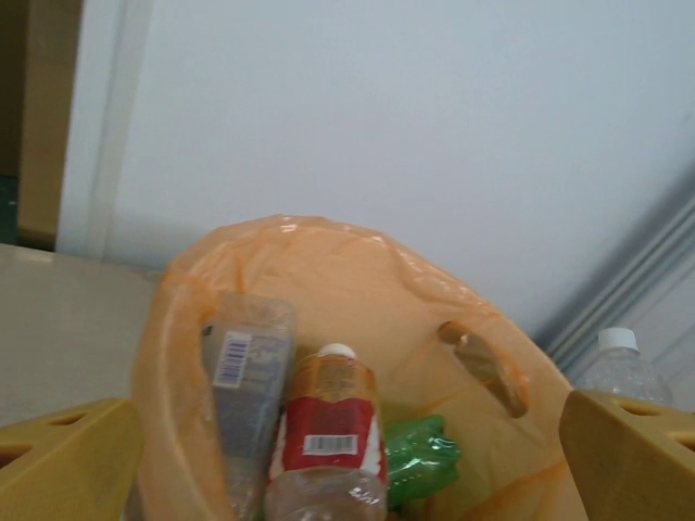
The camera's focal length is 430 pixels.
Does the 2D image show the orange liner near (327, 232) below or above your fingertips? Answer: The orange liner near (327, 232) appears above the fingertips in the 2D image.
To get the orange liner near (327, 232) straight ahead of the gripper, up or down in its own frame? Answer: Move down.
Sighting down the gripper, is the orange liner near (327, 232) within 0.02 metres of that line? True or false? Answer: false
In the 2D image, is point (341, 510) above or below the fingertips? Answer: Point (341, 510) appears below the fingertips in the 2D image.
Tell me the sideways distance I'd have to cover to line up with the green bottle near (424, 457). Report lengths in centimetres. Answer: Looks like 5.7 centimetres right.
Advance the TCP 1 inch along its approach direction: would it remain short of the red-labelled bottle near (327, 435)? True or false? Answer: true
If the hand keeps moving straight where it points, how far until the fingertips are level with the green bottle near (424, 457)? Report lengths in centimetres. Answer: Still 14.3 centimetres.
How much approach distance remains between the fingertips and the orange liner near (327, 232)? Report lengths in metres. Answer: Around 0.216 metres to go.
